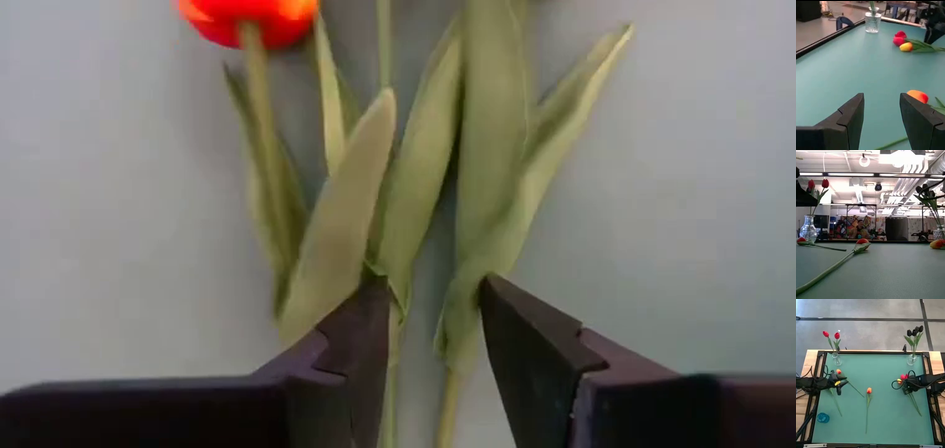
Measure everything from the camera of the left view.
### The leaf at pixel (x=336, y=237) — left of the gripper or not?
Yes

